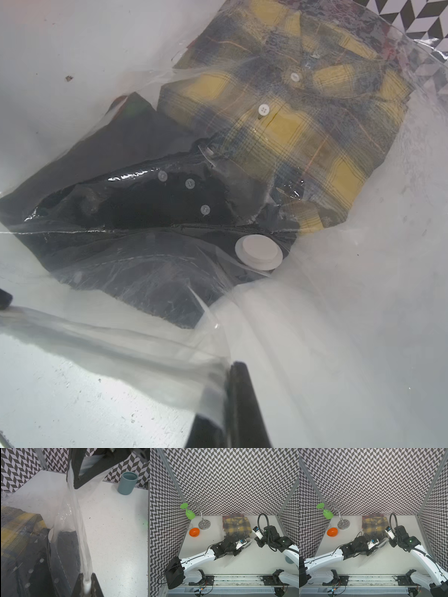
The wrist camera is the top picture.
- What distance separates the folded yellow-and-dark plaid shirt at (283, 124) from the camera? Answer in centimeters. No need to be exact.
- It's 29 cm away.
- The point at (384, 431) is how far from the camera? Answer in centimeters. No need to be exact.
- Roughly 30 cm.
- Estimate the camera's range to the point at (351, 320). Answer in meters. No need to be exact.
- Close to 0.33 m.
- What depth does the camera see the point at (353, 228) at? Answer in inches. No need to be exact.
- About 14 in from the camera.
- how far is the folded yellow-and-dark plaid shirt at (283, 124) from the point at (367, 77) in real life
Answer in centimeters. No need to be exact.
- Close to 17 cm.
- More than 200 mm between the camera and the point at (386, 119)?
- Yes
